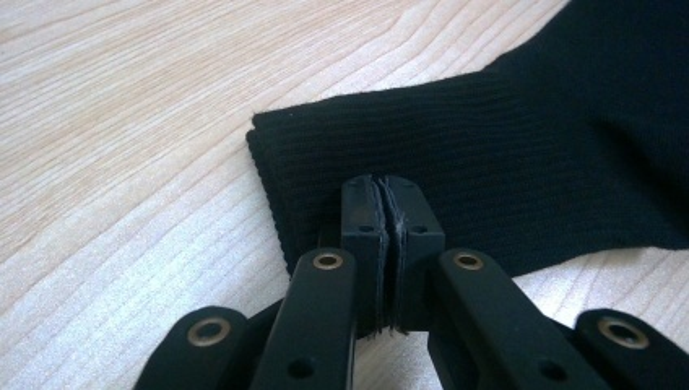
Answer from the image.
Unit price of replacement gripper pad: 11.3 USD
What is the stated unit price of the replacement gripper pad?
The stated unit price of the replacement gripper pad is 11.3 USD.
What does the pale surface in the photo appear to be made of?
Wood or wood-effect laminate
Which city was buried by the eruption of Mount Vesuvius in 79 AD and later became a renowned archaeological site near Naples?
The city was Pompeii.
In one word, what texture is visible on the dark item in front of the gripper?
Ribbed
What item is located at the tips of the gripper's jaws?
A black sock
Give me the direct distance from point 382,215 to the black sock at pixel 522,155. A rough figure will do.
approximately 5 centimeters
